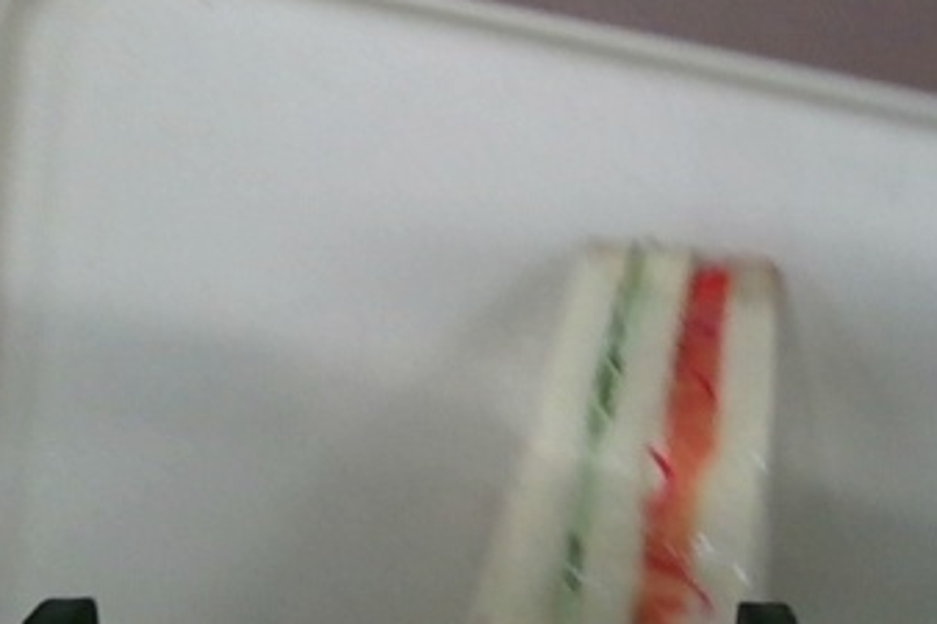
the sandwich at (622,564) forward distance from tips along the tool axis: 0.059 m
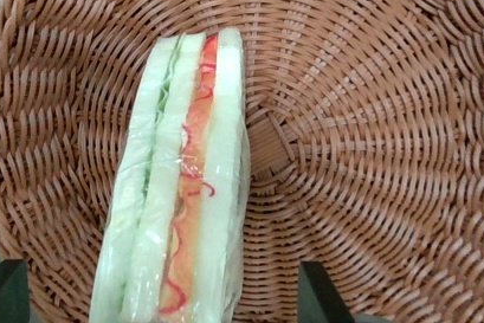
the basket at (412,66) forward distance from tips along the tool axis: 0.086 m
